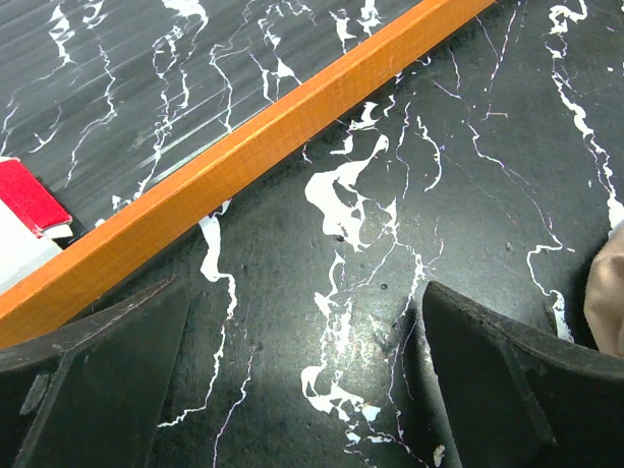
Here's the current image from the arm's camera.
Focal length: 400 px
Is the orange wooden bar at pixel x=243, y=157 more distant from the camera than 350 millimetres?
nope

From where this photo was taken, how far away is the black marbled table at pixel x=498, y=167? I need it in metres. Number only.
0.184

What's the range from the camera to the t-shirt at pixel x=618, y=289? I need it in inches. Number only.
5.8

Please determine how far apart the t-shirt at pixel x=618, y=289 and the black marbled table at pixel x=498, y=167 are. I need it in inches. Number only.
2.7

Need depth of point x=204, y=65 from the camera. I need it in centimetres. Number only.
19.8

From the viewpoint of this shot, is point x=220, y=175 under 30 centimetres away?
yep

